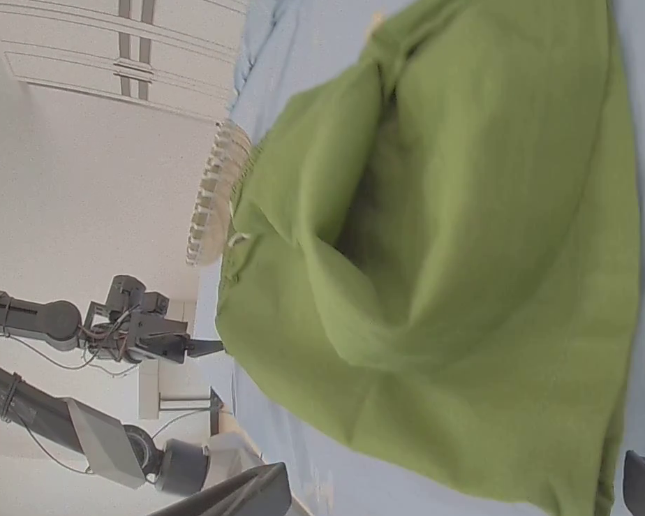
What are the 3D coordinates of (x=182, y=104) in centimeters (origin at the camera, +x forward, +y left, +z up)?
(239.3, 96.7, 100.2)

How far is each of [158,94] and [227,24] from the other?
2.856 ft

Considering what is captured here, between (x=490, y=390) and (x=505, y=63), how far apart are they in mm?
122

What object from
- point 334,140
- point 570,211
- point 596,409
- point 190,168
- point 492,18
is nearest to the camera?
point 596,409

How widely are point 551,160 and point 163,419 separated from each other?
148.62 inches

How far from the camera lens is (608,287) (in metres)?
0.086

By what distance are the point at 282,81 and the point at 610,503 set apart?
2.266 feet

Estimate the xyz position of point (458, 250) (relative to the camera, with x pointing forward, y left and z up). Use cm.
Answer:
(10.5, -4.1, 0.3)

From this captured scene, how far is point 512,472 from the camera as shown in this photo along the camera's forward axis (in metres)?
0.097

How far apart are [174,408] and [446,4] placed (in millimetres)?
3737

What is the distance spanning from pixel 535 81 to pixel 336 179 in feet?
0.354

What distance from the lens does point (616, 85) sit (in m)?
0.092

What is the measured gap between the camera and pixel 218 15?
158.3 cm

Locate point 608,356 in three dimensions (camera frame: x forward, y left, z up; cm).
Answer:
(8.2, -8.3, -2.9)

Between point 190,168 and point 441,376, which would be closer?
point 441,376

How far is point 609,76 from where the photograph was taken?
0.310ft

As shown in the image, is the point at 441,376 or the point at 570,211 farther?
the point at 441,376

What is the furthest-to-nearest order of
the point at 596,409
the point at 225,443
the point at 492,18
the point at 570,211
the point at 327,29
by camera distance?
the point at 225,443 → the point at 327,29 → the point at 492,18 → the point at 570,211 → the point at 596,409

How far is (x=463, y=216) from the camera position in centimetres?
10.6

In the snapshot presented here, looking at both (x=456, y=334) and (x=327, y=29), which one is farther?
(x=327, y=29)

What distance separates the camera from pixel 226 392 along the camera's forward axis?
0.611 metres

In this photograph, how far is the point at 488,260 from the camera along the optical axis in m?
0.105

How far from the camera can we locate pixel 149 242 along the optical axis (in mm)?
2987
